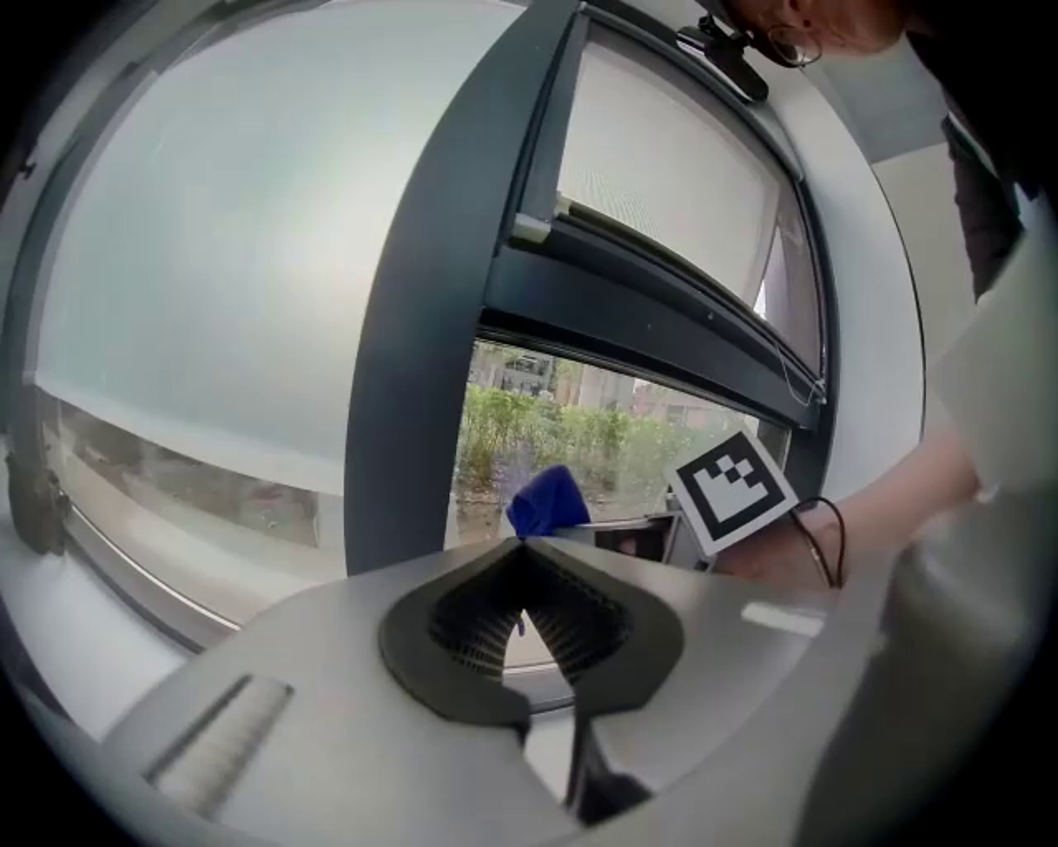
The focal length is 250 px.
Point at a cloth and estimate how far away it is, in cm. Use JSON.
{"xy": [546, 498], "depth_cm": 21.4}
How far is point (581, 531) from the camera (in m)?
0.19
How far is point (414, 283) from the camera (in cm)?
14.5
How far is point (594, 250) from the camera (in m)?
0.20
